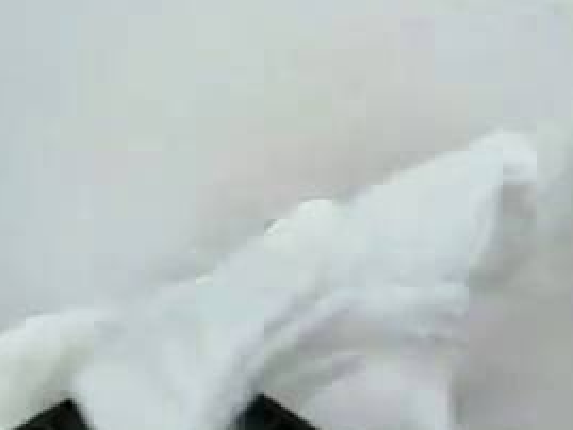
(1) What's the length of the vector from the spot at [373, 92] to the spot at [88, 101]? (in cm) Number only.
Solution: 10.2
(2) how far away is the spot at [88, 101] from the camera in this shot
(in cm) Number only.
Solution: 35.1
(3) depth from camera for the spot at [373, 92]
(in cm) Number only.
Solution: 33.9
(4) What's the range from the camera to the spot at [99, 233]? (in cm) Number only.
Solution: 33.8
(5) Could you estimate how far the spot at [418, 52] is from the camera? (in cm) Number only.
Solution: 34.1
(6) Now find how far the spot at [418, 52] is from the spot at [329, 32]. (in cm) Number only.
Solution: 3.1
